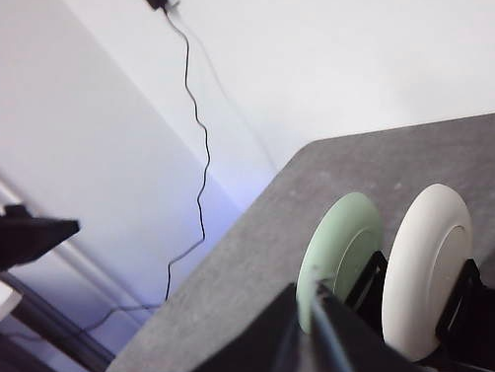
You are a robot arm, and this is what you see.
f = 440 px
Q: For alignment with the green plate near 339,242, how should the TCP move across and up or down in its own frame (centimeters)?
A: right: 3, down: 13
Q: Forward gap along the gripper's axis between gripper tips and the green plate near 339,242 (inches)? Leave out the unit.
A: 12
